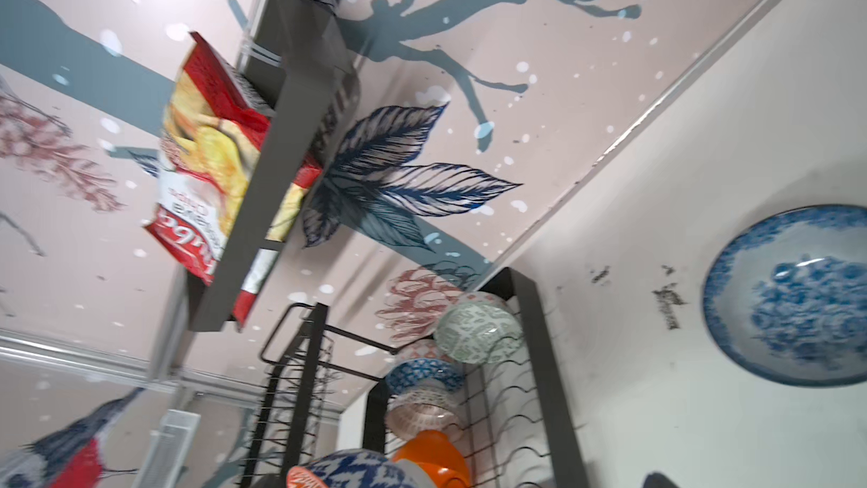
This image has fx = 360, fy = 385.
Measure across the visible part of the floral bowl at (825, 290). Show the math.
Physical size ≈ 11.3 cm
Edge pixels: (826, 205), (826, 386)
Apparent size = 386 - 205 = 181 px
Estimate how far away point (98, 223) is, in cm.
55.1
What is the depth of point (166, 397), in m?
0.788
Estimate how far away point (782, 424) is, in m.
0.262
